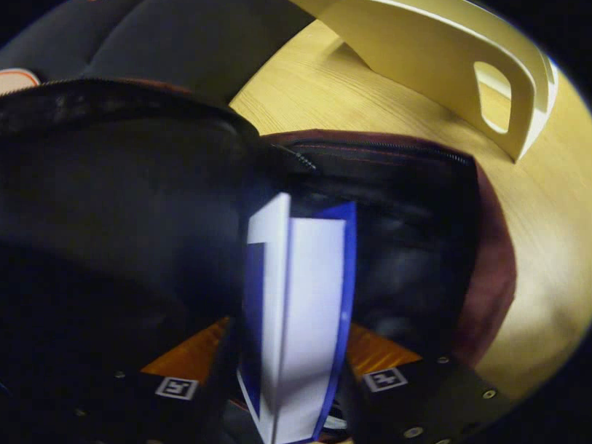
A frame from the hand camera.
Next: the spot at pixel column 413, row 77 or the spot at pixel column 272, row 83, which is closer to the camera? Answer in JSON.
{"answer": "spot at pixel column 413, row 77"}
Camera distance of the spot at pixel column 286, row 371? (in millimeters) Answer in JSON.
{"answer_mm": 74}
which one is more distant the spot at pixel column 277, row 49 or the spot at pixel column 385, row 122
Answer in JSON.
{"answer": "spot at pixel column 277, row 49"}
